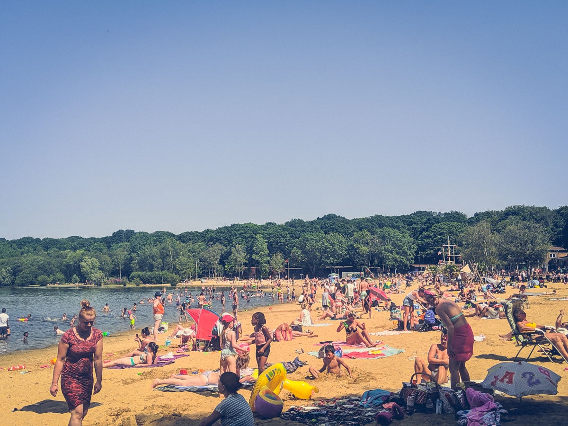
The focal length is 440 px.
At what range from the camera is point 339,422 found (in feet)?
18.6

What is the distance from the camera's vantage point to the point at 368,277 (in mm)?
62094

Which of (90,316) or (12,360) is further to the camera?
(12,360)

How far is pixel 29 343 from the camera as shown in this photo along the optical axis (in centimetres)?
1752

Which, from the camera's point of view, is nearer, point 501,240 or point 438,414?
point 438,414

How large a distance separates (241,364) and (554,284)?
3092 cm

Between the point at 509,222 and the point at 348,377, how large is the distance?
245 ft

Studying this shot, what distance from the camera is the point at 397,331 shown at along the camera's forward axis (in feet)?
43.5

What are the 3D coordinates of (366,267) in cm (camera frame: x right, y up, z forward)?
(1343, -881, 7144)

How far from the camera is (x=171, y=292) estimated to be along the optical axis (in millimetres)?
54094

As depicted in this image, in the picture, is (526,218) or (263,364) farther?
(526,218)

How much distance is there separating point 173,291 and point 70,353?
52263 mm

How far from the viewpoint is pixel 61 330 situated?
20484 mm

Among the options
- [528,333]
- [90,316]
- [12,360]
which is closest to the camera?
[90,316]

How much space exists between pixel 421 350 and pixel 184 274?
232 feet

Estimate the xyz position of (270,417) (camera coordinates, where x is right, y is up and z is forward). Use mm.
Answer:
(-195, -2849, 6129)

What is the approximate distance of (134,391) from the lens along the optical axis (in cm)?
812

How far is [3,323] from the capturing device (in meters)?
18.5

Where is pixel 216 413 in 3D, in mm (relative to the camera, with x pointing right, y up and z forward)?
(-655, -1953, 4270)

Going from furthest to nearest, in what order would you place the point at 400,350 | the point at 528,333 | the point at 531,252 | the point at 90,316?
the point at 531,252, the point at 400,350, the point at 528,333, the point at 90,316

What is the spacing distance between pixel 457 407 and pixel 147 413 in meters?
4.53

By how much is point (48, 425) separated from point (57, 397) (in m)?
1.64

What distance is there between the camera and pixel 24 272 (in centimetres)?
7462
